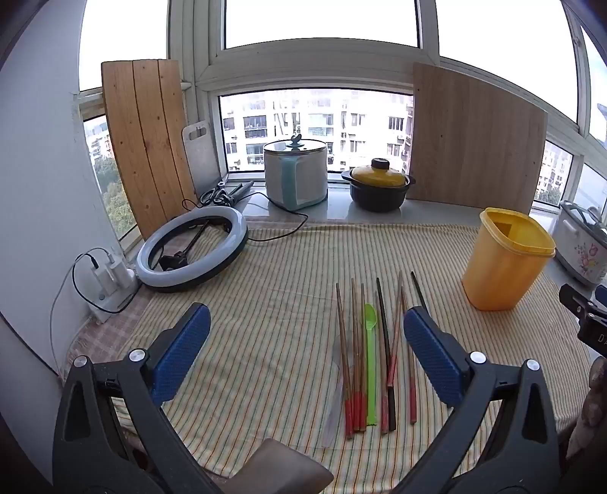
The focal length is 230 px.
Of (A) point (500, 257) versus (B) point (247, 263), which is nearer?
(A) point (500, 257)

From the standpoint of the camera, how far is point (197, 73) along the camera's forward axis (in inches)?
19.70

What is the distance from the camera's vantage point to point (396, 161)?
0.682 m

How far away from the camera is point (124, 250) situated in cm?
40.8

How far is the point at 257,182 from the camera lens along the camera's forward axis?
2.451 feet

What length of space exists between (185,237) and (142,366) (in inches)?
19.17

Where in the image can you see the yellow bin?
(507, 260)

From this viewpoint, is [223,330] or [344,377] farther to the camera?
[223,330]

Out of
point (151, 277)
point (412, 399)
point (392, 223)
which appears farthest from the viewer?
point (392, 223)

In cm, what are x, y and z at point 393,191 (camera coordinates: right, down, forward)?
(21.3, -11.7, 52.2)

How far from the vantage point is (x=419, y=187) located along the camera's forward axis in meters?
0.611

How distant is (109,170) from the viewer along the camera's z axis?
35.1 centimetres

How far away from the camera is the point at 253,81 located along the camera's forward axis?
0.528 metres

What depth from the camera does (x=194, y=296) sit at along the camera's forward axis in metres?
0.341

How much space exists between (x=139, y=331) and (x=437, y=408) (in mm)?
420

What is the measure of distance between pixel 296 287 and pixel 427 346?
295 mm

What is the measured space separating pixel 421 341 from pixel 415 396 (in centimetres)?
19.5

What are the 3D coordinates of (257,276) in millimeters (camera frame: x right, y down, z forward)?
(-78, 59, 385)
